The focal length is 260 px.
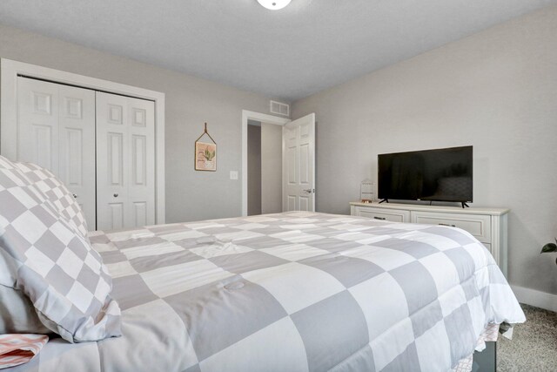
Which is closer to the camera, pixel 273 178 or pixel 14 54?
pixel 14 54

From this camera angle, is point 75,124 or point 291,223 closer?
point 291,223

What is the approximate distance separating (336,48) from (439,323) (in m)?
2.74

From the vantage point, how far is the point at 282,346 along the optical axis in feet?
1.89

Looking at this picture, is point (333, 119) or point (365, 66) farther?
point (333, 119)

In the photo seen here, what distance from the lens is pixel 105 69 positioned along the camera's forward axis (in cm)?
288

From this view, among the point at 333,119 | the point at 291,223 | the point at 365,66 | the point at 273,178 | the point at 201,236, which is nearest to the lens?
the point at 201,236

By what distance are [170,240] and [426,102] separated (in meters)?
3.06

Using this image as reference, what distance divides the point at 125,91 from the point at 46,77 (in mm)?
684

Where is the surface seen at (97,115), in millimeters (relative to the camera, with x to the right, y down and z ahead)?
(-2004, -782, 2855)

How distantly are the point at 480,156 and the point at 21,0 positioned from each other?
4.29 metres

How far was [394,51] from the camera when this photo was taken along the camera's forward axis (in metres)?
2.90

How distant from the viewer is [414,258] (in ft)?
3.20

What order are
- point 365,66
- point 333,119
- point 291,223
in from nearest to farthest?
1. point 291,223
2. point 365,66
3. point 333,119

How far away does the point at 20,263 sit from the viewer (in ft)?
1.44

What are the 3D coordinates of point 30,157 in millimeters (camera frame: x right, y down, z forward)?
(-2415, -279, 2500)

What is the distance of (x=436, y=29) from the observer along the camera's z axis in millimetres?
2484

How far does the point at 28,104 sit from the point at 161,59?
1.37 m

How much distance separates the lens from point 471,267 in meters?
1.14

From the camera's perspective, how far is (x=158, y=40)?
104 inches

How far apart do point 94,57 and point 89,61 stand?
0.07m

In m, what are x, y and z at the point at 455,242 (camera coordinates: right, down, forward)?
(0.84, 0.27, 1.22)

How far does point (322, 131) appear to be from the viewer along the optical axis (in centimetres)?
416
